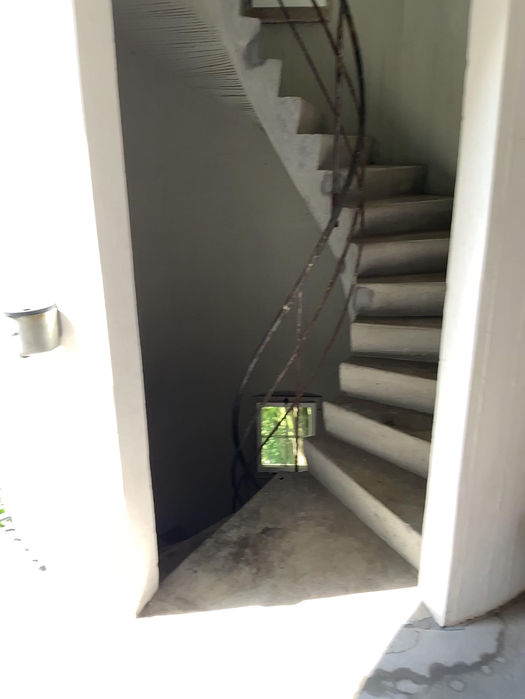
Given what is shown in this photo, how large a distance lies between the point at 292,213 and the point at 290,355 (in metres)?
1.11

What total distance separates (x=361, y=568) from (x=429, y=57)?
310 cm

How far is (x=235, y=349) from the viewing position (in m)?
4.62

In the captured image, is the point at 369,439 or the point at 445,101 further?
the point at 445,101

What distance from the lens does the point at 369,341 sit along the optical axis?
120 inches

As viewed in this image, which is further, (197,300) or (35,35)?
(197,300)

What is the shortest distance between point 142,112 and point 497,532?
10.4 feet

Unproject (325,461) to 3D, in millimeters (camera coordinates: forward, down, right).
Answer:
(2930, 603, 322)

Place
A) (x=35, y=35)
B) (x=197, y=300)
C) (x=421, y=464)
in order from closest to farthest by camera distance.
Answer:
(x=35, y=35) < (x=421, y=464) < (x=197, y=300)

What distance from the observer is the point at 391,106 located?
393cm

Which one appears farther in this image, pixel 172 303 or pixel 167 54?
pixel 172 303

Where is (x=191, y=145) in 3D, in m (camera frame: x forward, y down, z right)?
(4.02, -1.36, -0.48)

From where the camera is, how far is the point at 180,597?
7.15 ft

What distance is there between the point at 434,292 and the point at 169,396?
7.21ft

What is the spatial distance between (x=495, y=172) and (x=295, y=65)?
112 inches

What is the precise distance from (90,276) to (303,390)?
10.3 ft

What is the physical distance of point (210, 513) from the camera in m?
4.88

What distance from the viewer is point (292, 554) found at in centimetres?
242

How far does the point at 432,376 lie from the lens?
2.85m

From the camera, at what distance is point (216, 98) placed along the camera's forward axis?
3.72 metres

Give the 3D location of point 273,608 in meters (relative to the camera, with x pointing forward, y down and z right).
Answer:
(2.13, 0.98, 0.04)

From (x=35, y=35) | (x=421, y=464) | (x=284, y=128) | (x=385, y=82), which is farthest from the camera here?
(x=385, y=82)

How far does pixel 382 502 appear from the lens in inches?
95.9
